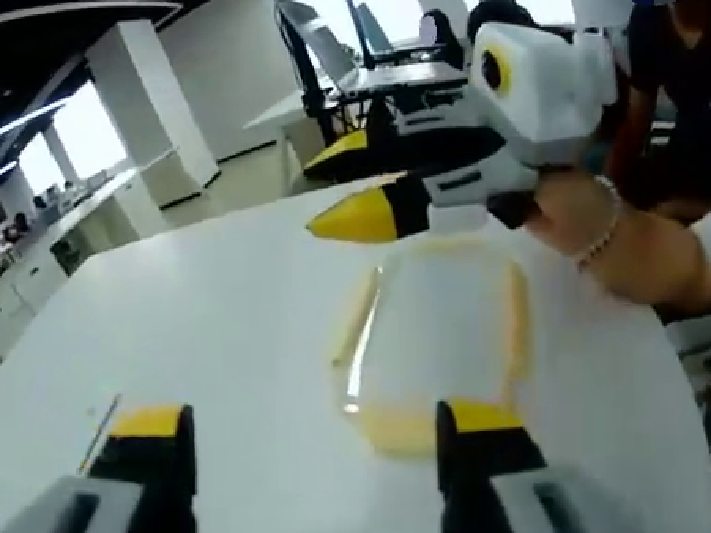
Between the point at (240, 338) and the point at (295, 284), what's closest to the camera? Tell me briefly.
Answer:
I'd say the point at (240, 338).
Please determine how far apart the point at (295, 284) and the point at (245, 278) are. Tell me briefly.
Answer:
Approximately 8.8 centimeters.
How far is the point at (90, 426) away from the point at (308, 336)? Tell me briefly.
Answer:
Around 29.0 centimeters.
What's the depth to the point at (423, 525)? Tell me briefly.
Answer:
Somewhere near 15.0 centimeters.
